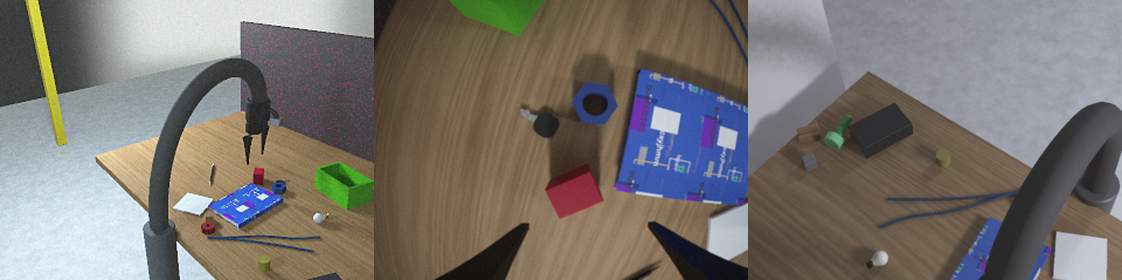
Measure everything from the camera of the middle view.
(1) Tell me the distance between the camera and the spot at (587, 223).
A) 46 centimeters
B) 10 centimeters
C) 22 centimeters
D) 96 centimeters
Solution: C)
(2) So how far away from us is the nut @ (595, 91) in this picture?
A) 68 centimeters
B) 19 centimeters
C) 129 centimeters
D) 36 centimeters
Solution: B)
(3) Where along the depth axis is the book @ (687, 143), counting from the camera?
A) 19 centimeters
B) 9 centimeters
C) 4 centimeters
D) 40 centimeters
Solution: A)
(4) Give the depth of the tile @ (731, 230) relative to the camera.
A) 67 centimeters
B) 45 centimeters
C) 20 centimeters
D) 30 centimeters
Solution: C)
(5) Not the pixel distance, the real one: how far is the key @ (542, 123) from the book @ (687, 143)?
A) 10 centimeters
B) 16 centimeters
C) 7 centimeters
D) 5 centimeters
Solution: B)
